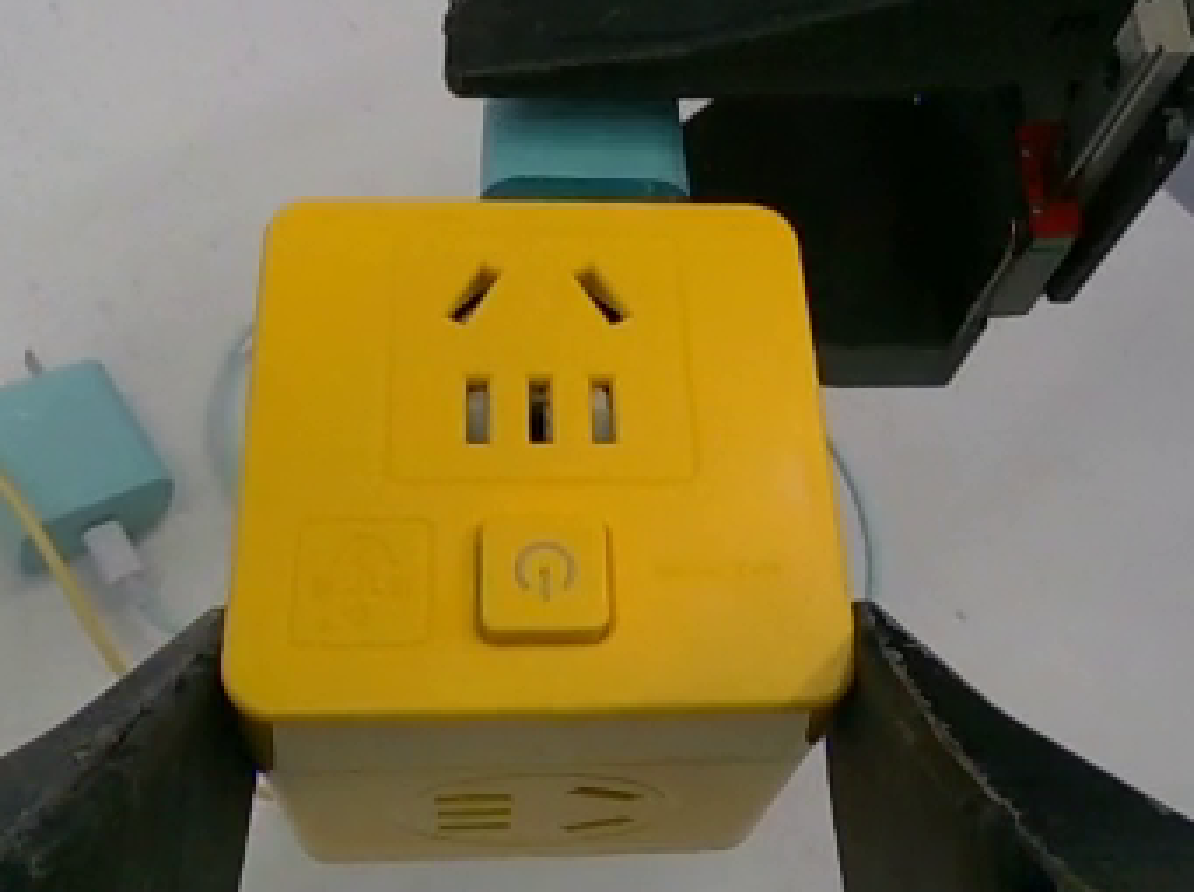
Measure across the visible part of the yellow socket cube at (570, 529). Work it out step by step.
Physical size ~ 5.7 cm
Endpoints: (236, 529), (838, 529)
Size in pixels = 838 - 236 = 602 px
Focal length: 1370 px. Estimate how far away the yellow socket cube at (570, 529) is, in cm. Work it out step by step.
Depth = focal length * physical size / size in pixels = 1370 * 5.7 / 602 = 13.0 cm
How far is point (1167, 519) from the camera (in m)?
0.541
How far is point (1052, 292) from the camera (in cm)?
21.9
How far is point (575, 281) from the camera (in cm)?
14.2
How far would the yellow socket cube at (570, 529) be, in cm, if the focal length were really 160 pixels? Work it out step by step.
Depth = focal length * physical size / size in pixels = 160 * 5.7 / 602 = 1.5 cm
